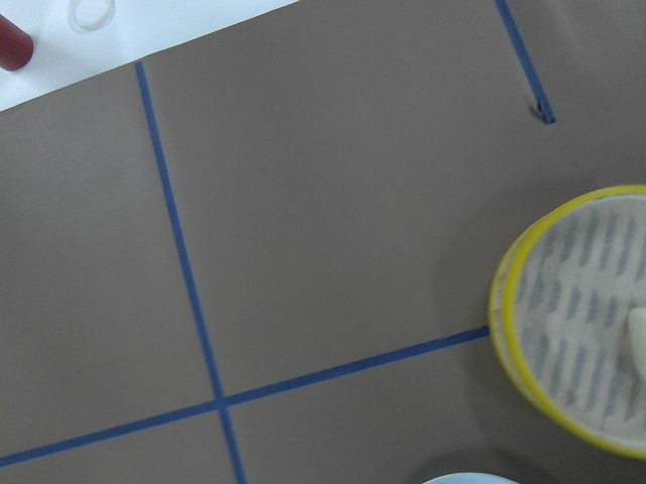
Question: Measure the straight-line distance from pixel 428,228 to pixel 249,42.
1: 16.1 centimetres
2: 9.0 centimetres
3: 28.8 centimetres
Answer: 3: 28.8 centimetres

Question: Measure the straight-line distance from pixel 614,127 to pixel 383,78.
1: 38.2 centimetres
2: 23.2 centimetres
Answer: 2: 23.2 centimetres

Question: Measure the straight-line distance from pixel 153,460 to pixel 578,353.
1: 70.2 centimetres
2: 42.0 centimetres
Answer: 2: 42.0 centimetres

Question: What depth would a depth sensor at the camera report for pixel 614,127?
1: 67.6 centimetres
2: 45.4 centimetres
Answer: 2: 45.4 centimetres

